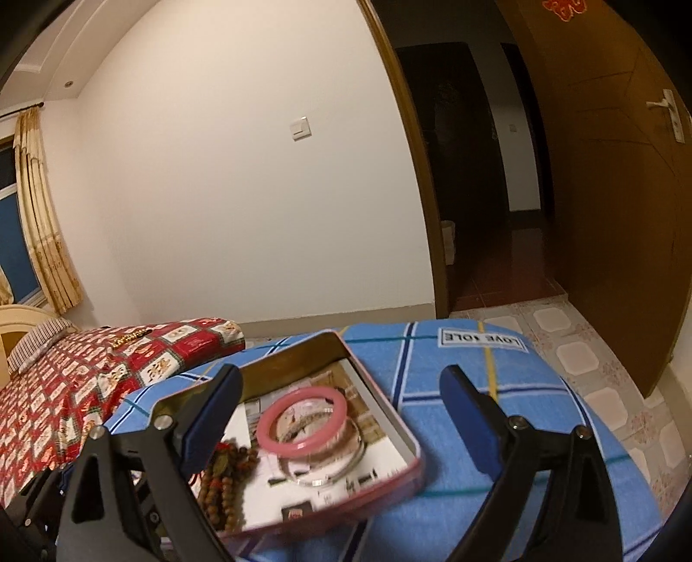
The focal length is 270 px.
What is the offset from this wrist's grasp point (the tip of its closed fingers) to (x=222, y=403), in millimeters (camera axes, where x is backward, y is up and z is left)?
(41, -5, 45)

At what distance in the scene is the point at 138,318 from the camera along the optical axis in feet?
6.28

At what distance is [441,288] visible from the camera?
125.7 cm

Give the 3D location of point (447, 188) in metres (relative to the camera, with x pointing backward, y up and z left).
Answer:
(-2.371, 1.079, -1.108)

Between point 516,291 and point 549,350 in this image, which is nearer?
point 549,350

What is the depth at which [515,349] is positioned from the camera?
21.4cm

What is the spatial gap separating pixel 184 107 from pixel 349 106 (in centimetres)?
95.1

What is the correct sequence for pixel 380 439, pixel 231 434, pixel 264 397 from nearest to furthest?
pixel 380 439, pixel 231 434, pixel 264 397

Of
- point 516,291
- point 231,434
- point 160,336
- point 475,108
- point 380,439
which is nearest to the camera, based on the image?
point 380,439

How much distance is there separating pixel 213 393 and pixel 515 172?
312.5 centimetres

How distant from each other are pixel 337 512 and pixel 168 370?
15.62 inches

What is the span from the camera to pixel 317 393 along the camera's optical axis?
226 mm

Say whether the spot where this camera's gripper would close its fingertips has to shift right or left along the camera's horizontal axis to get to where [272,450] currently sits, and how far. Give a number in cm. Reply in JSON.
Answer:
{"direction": "left", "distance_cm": 5.1}

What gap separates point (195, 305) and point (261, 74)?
149.1 cm

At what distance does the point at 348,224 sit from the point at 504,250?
1489mm

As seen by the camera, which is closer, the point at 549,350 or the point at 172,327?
the point at 172,327

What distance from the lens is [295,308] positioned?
4.873 feet

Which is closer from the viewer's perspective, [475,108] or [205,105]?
[205,105]

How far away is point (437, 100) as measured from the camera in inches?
76.75

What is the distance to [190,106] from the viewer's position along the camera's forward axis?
1.03m

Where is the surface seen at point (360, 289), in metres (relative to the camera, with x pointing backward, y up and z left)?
(-1.353, 0.027, -0.117)

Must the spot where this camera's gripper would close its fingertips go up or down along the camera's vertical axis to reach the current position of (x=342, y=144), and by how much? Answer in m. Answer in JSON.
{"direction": "up", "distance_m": 0.699}

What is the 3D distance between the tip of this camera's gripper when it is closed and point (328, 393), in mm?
103

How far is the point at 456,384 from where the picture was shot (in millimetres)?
94

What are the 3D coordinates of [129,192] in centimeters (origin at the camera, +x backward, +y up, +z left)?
(-133.5, 72.5, 147.5)

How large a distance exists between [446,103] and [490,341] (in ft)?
8.99

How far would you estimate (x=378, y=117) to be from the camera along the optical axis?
3.088ft
